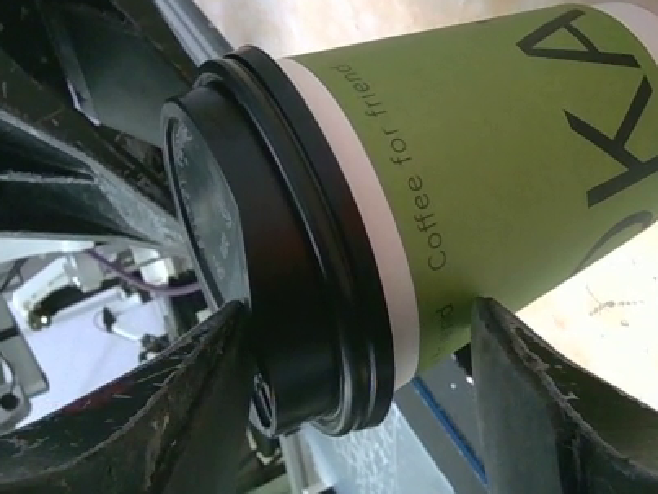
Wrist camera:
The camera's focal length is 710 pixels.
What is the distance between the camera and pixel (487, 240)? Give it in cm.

13.9 centimeters.

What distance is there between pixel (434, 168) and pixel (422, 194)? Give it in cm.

0.6 centimeters.

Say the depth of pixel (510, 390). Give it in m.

0.106 meters.

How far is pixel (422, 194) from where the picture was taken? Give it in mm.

133 millimeters.

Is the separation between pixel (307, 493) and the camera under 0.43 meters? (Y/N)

N.

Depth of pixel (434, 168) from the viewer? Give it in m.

0.134 meters.

